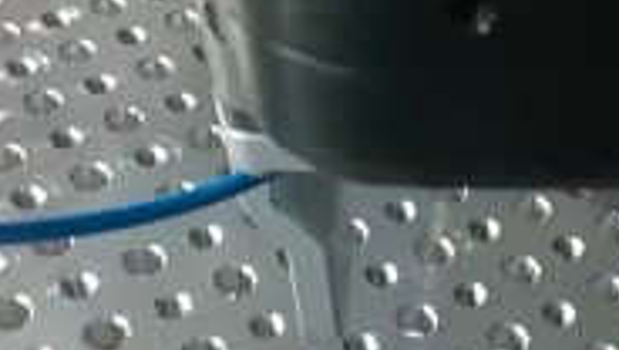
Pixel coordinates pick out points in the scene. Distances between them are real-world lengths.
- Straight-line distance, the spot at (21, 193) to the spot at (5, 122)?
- Around 2.2 cm
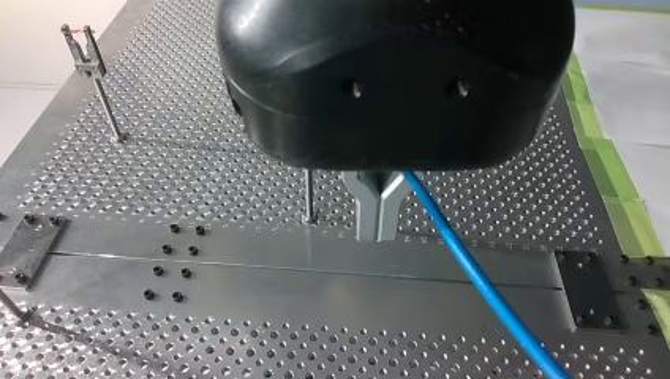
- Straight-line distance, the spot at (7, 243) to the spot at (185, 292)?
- Around 22.0 cm
